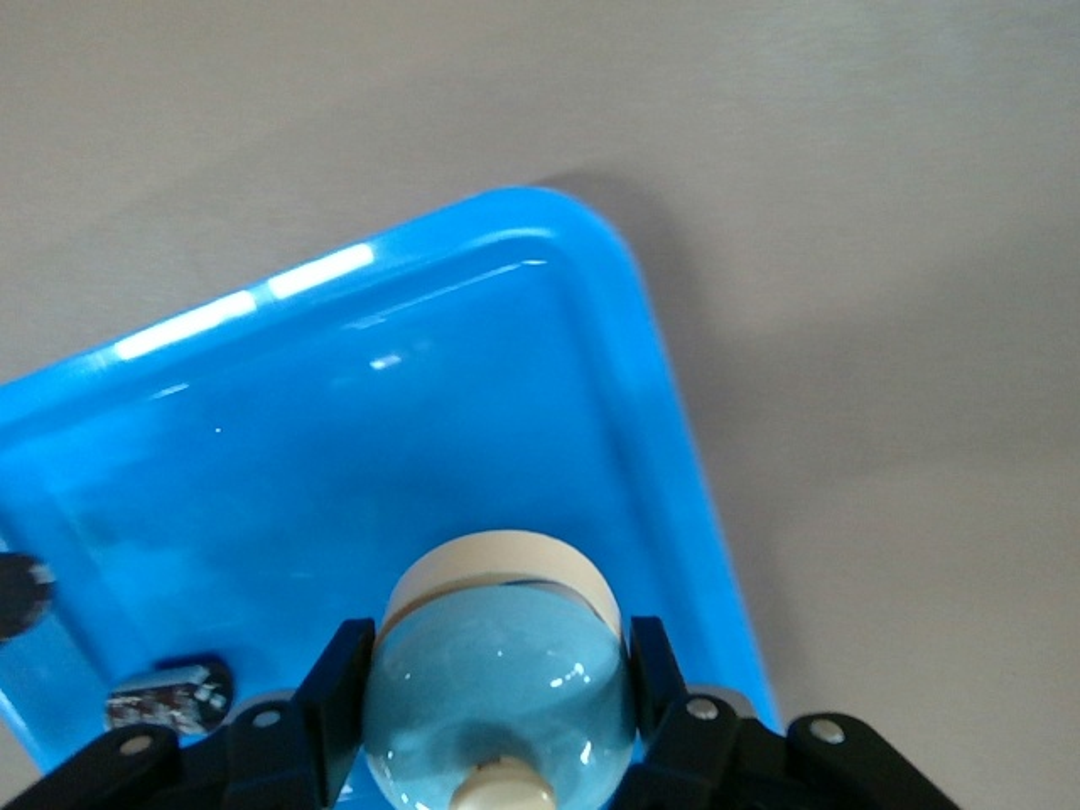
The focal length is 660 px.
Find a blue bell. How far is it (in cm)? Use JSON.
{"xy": [498, 691], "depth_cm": 11.8}
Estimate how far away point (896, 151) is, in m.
0.20
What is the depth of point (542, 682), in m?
0.12
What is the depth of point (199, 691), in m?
0.27
